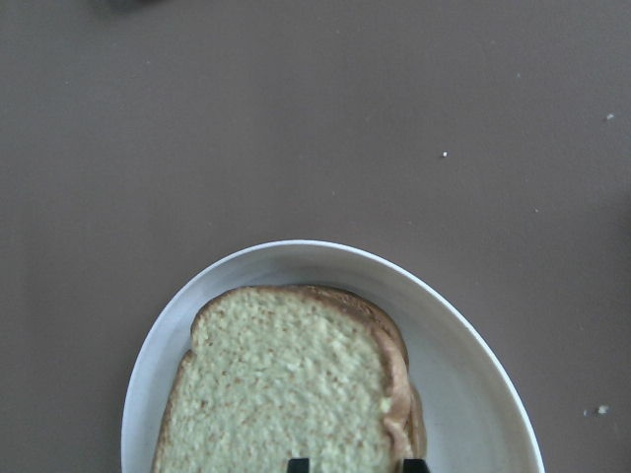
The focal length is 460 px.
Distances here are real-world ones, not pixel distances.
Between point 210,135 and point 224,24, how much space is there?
6.7cm

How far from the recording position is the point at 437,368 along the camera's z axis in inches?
7.91

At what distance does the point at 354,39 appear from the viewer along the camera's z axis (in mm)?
234

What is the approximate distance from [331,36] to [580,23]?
0.377ft

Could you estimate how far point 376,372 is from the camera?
0.187 meters

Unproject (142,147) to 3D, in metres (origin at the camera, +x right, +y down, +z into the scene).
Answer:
(-0.111, -0.056, 0.292)

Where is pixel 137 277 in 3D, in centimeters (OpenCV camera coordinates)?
(-11.3, 2.7, 28.6)

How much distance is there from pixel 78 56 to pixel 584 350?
14.03 inches

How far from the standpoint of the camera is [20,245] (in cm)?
33.8

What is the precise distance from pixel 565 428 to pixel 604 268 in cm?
6.6

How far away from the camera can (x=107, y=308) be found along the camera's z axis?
11.64 inches

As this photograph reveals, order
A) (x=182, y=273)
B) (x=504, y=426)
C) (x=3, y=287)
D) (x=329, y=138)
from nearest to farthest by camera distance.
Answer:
(x=504, y=426), (x=329, y=138), (x=182, y=273), (x=3, y=287)

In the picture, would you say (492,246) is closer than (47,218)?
Yes

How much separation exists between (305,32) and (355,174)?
0.086 m

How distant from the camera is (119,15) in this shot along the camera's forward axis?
30.9 centimetres

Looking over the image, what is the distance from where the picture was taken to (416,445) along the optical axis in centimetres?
19.0

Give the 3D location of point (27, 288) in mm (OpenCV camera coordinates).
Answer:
(-211, 39, 332)

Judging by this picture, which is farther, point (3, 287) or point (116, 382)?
point (3, 287)

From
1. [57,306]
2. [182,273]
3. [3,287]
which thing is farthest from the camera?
[3,287]

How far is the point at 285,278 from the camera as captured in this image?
8.99 inches

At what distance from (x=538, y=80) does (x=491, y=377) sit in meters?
0.128

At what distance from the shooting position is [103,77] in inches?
12.28

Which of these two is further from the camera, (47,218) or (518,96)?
(47,218)
